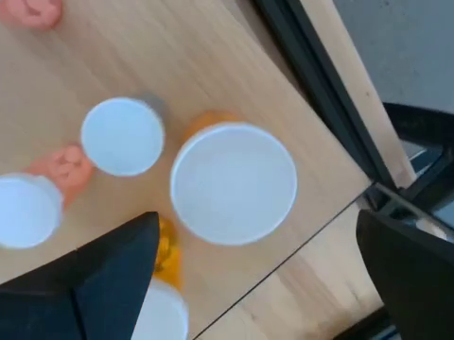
Q1. Would the gripper still be short of the pink bottle located at x=20, y=15 after advancing 11 centimeters in the direction it points? True or false?
A1. false

